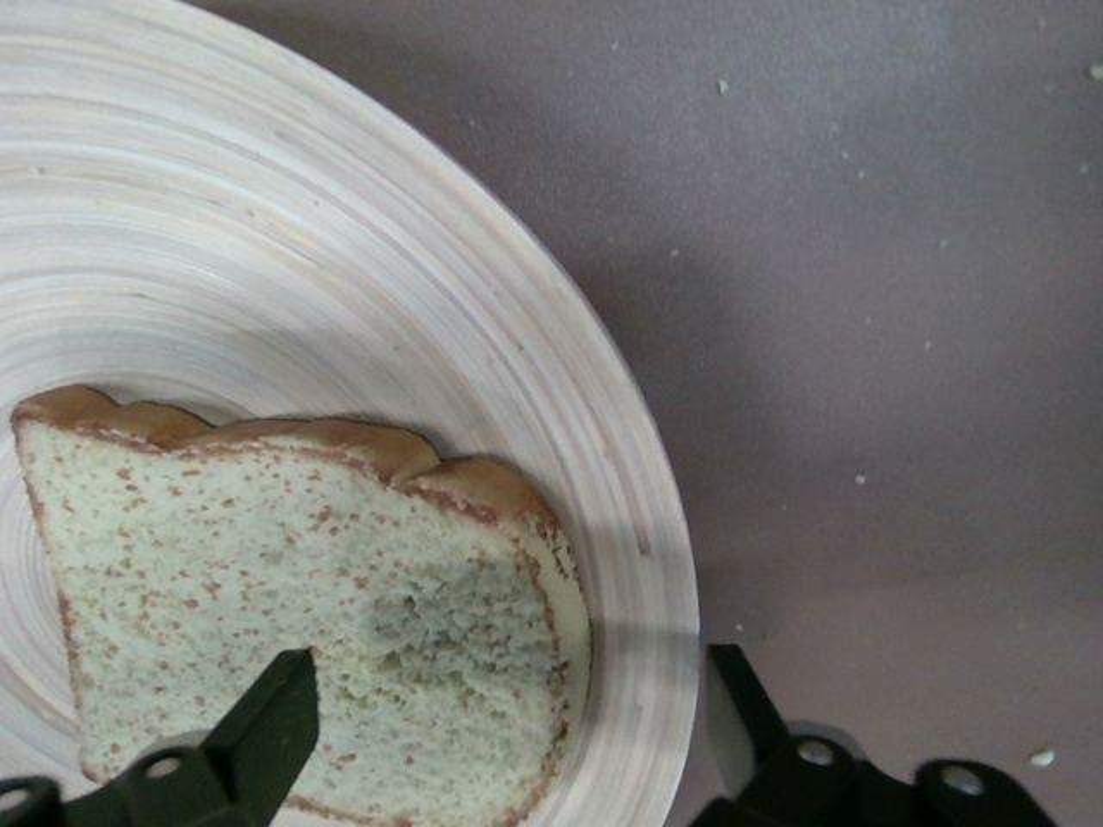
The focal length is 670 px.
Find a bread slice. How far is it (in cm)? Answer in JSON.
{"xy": [209, 550], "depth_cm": 16.1}
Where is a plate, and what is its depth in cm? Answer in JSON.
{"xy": [235, 242], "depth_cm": 15.5}
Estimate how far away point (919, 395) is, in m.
0.17
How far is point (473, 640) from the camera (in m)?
0.16
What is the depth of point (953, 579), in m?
0.19
